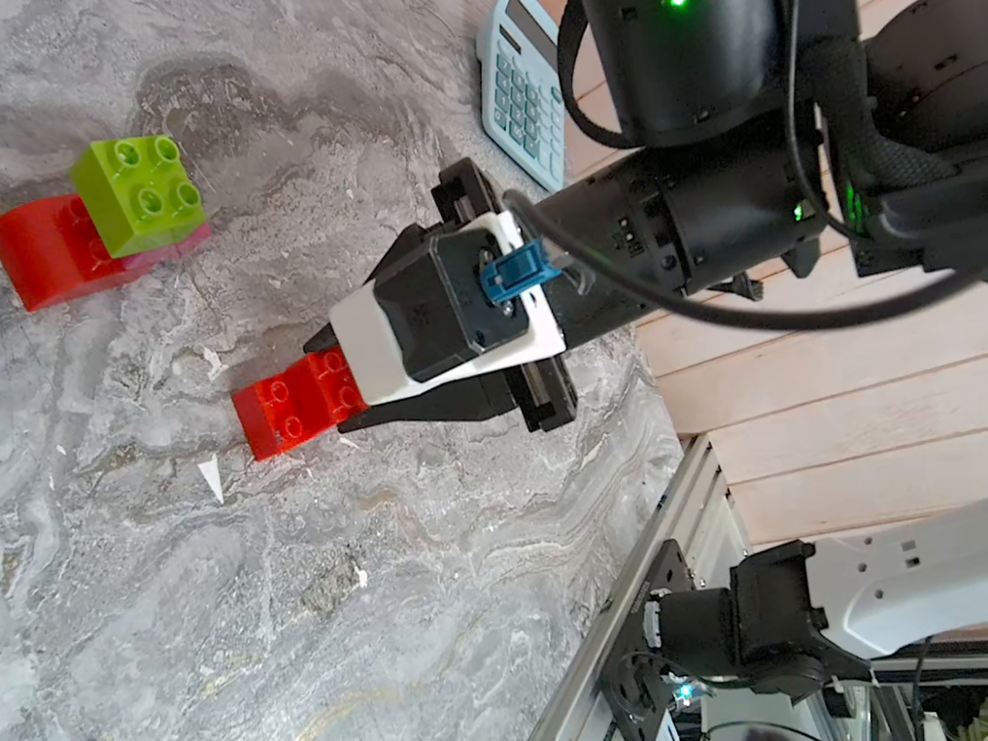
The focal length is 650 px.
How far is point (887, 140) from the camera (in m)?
0.21
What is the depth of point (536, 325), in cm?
18.9
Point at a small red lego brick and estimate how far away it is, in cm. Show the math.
Pixel: (293, 404)
Edges: (281, 374), (314, 437)
Size in pixels = √((314 − 281)² + (437 − 374)²) = 71 px
Actual size ≈ 2.9 cm
Depth = focal length × actual size / size in pixels = 650 × 2.9 / 71 = 26.5 cm
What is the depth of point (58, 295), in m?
0.24
